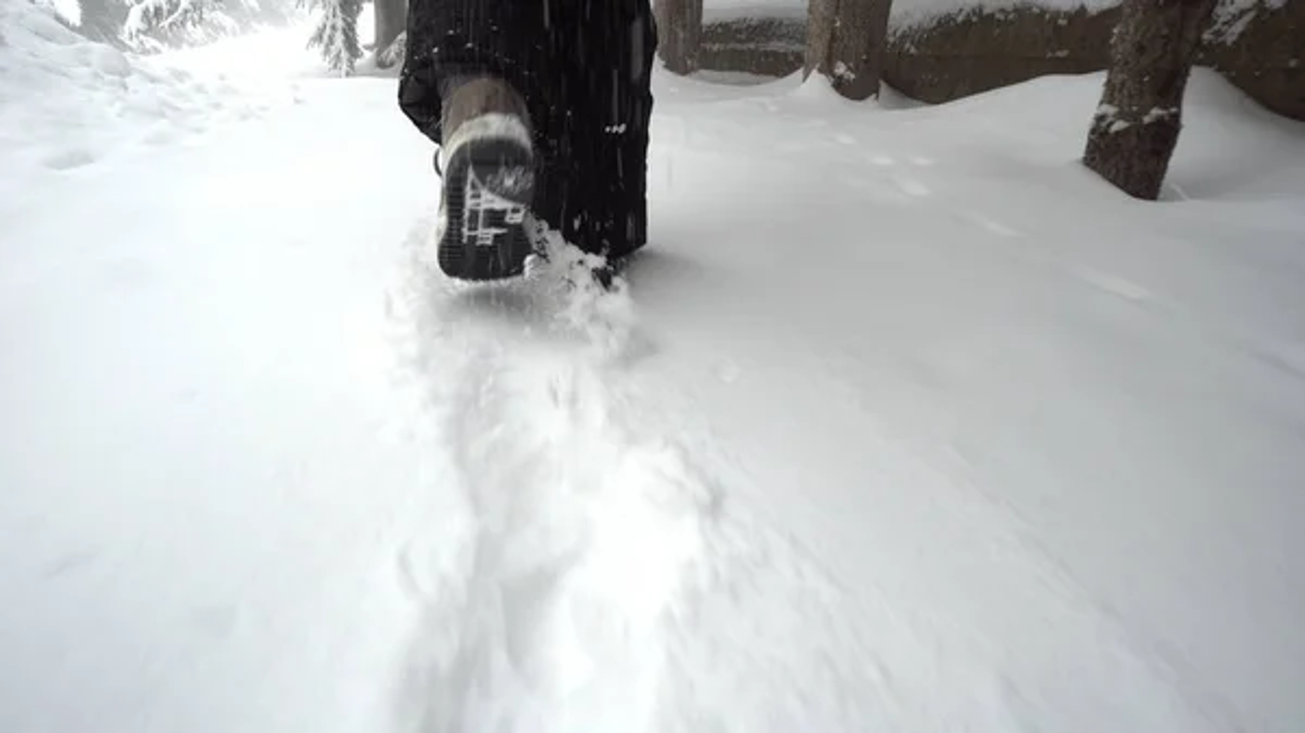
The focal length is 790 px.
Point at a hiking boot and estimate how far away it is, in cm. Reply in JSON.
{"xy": [483, 181], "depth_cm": 91.9}
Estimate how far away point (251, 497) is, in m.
0.706
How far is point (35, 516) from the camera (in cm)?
65.3
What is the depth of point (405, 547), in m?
0.683
